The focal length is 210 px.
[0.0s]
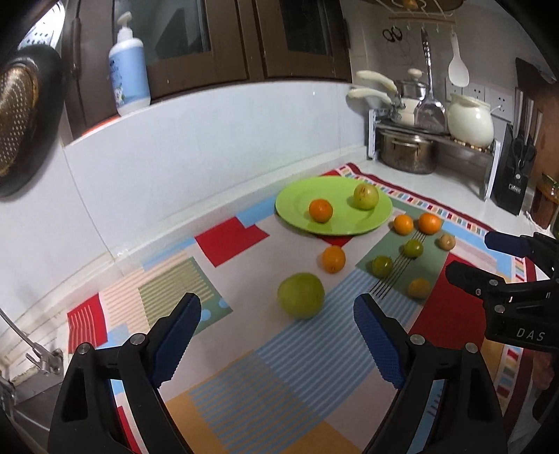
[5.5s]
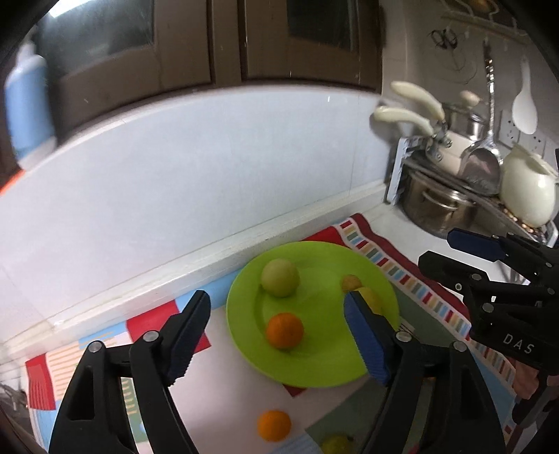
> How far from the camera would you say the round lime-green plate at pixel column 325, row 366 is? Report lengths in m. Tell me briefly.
Close to 0.19m.
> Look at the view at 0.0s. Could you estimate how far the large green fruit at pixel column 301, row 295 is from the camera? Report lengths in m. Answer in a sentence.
It's roughly 0.20m from the lens.
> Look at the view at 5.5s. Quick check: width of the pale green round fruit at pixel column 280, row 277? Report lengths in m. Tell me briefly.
Close to 0.05m.
